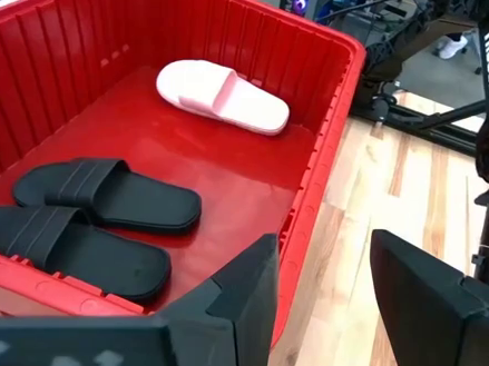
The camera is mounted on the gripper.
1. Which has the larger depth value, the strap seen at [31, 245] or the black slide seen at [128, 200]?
black slide
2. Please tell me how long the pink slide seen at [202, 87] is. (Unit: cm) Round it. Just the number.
25
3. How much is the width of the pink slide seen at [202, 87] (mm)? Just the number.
95
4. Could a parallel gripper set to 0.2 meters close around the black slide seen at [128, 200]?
Yep
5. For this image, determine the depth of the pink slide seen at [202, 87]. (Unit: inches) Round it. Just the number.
25
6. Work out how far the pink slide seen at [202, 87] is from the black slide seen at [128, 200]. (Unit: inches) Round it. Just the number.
10
